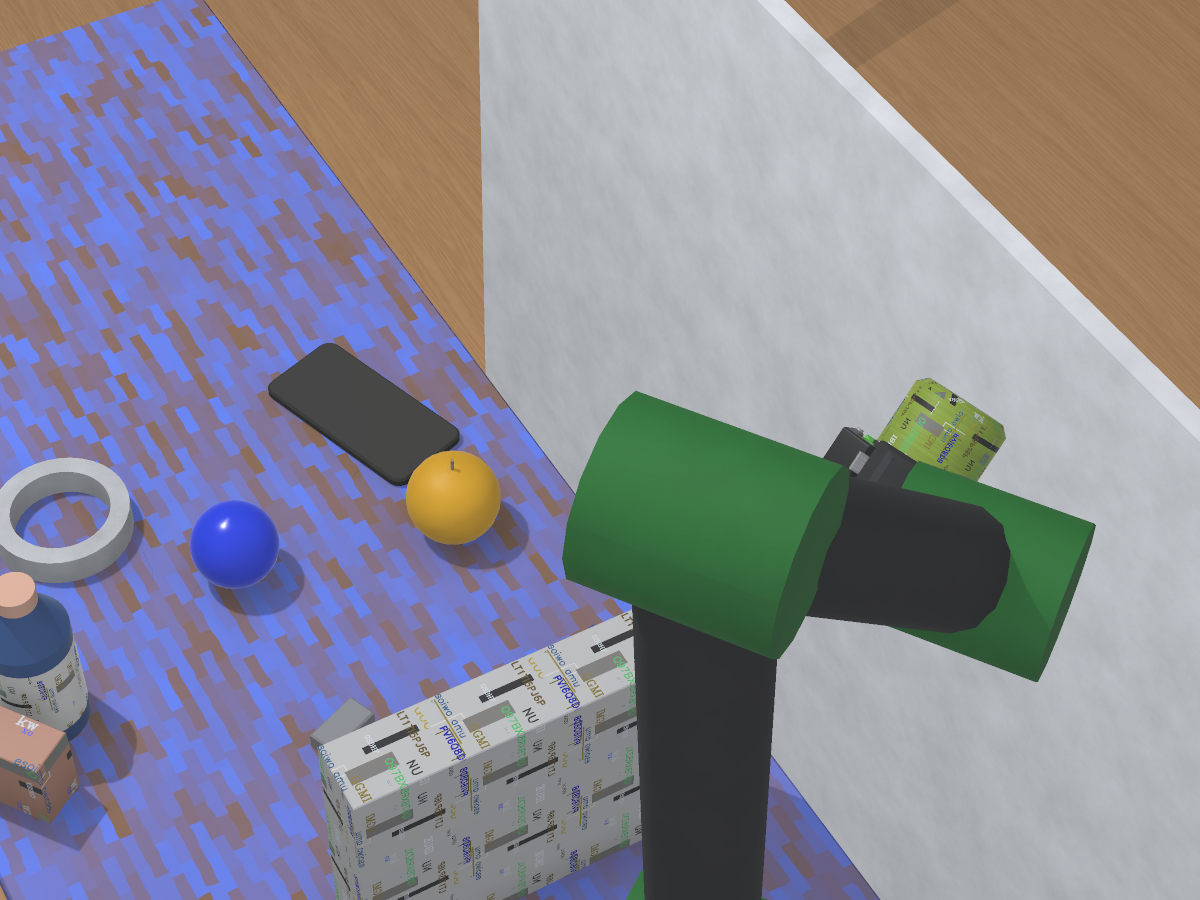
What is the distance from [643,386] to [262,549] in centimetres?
80.7

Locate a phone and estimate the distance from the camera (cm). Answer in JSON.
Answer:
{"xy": [363, 413], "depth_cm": 182.0}

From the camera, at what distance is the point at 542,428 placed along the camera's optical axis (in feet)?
8.985

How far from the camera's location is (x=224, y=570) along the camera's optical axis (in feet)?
5.472

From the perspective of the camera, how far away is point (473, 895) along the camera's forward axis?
4.934ft

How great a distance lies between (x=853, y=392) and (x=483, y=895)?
0.667m

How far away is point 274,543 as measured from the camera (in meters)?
1.684

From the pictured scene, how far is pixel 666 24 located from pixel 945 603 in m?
1.105

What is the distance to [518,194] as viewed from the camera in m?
2.520

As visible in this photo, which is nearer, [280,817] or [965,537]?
[965,537]

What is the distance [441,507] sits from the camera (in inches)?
66.79

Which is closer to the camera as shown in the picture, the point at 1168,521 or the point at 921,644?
the point at 1168,521

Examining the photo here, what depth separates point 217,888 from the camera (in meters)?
1.540

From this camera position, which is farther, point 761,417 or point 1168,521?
point 761,417

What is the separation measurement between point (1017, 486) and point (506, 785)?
57.6cm

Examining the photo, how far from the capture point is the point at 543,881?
60.67 inches

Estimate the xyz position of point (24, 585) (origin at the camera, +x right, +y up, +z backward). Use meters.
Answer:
(-0.388, -0.091, -1.525)

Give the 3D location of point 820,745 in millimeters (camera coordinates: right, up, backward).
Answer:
(230, -308, -2353)
